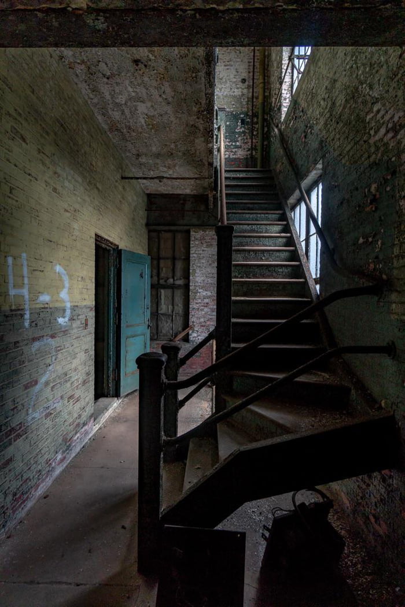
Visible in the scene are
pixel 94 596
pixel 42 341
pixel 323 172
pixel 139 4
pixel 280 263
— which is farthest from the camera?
pixel 280 263

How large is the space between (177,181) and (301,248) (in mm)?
3044

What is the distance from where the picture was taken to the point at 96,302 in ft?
15.8

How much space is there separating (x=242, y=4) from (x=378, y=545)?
276 cm

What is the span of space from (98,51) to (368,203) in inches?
101

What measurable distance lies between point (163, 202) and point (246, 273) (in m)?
3.64

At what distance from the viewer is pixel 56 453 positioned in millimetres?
2979

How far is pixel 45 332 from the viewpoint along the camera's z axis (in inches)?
110

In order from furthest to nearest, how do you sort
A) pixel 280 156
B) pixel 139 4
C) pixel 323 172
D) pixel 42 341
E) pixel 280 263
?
pixel 280 156
pixel 280 263
pixel 323 172
pixel 42 341
pixel 139 4

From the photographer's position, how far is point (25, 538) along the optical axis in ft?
7.36

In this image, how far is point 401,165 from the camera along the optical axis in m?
1.84

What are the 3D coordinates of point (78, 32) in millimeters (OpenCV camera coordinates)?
(-466, -1018, 1200)

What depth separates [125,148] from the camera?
4.64m

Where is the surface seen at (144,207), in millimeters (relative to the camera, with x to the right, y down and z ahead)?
(-1208, -2009, 6703)

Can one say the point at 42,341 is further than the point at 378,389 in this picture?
Yes

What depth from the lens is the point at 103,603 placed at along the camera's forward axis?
1763 mm

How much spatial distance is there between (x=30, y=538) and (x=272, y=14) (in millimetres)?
3228

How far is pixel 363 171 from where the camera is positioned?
7.75 ft

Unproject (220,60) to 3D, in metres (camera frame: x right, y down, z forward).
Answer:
(0.47, -6.41, 8.42)

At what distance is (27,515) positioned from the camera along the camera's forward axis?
8.13 feet

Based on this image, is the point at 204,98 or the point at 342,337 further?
the point at 204,98

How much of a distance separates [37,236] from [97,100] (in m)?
1.86
